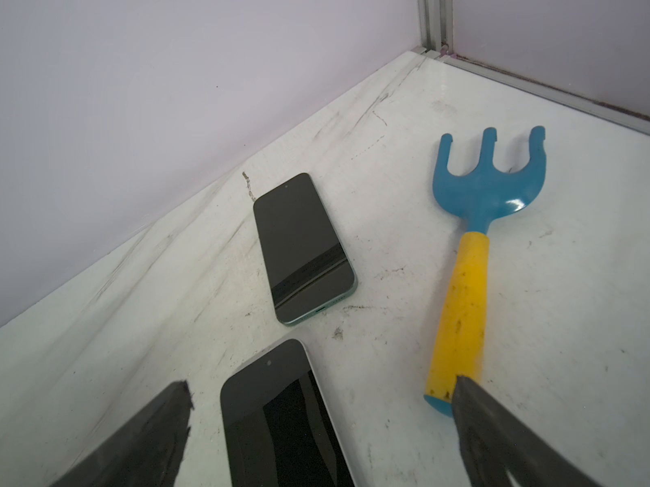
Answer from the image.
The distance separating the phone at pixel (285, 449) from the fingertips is 10.0 cm.
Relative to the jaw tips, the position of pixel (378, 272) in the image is higher.
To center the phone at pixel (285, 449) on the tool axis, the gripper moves 2.0 cm left and 9.3 cm down.
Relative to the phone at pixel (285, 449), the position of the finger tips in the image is higher.
